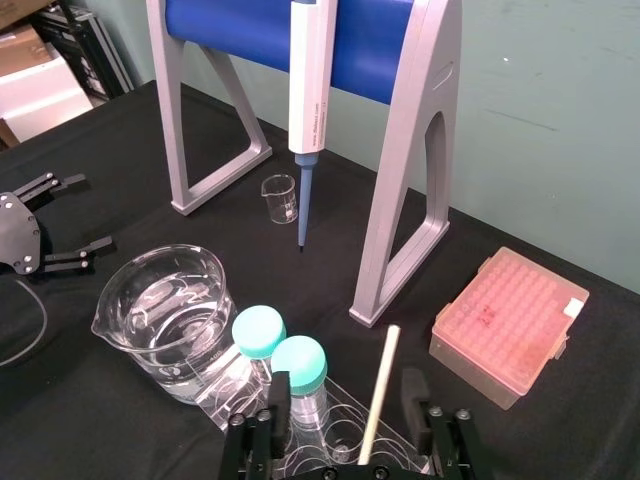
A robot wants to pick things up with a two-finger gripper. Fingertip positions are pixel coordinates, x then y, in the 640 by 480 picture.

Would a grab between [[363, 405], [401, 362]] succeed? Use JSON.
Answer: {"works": false, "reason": "finger_hits_object"}

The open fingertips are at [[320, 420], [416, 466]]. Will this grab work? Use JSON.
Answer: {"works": true}

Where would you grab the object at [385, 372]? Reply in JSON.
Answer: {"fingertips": [[355, 394], [402, 407]]}

